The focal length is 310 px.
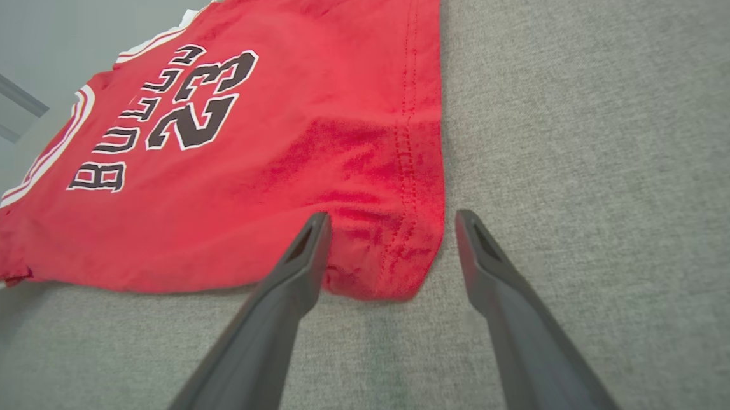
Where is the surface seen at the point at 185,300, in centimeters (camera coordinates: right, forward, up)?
(-8.8, 15.7, -4.7)

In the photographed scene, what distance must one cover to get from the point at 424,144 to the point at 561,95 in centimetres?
6.3

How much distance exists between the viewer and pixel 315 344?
0.125 metres

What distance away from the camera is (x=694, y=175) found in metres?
0.094

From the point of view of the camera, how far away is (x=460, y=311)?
10.8 centimetres

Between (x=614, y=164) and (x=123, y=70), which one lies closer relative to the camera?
(x=614, y=164)

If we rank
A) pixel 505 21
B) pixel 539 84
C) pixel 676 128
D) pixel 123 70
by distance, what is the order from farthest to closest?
pixel 123 70 > pixel 505 21 > pixel 539 84 > pixel 676 128

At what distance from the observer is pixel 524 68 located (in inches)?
5.29

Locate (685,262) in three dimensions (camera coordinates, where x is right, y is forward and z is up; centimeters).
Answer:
(9.7, 8.7, -1.8)

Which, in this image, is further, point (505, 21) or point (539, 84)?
point (505, 21)

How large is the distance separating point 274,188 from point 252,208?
0.050 feet

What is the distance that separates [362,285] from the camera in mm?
115

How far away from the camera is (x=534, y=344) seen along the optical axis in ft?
0.204

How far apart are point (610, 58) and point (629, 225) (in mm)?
74

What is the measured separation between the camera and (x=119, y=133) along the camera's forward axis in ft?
0.821

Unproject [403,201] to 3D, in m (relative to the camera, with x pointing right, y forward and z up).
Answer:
(0.015, 0.119, 0.001)

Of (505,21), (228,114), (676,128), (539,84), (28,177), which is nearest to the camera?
(676,128)

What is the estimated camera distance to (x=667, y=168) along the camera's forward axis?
97mm

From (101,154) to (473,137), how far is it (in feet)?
0.909

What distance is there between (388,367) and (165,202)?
155 mm

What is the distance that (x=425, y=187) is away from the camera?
0.390 feet

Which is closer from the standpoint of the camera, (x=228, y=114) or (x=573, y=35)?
(x=573, y=35)

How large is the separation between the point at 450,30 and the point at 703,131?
0.119 m
